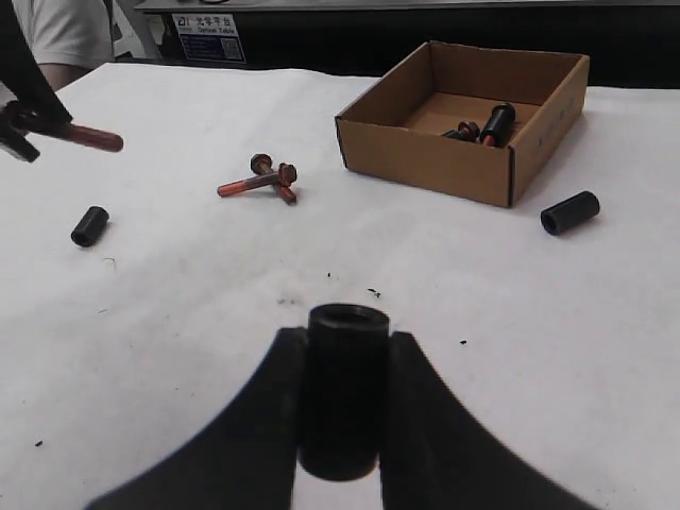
How big is the depth gap between point [295, 227] and point [460, 295]? Give it in cm.
8.2
I'm trying to figure out if point [657, 442] or the held sleeve seen at [342, 414] is closer to the camera. Which?
held sleeve seen at [342, 414]
Looking at this photo, what's the depth of point [328, 488]? Give it in cm.
24.1
Let me know the depth of point [661, 220]. Give it in cm.
33.4
Quick one: point [236, 352] or point [513, 383], which is farther out from the camera?
point [236, 352]
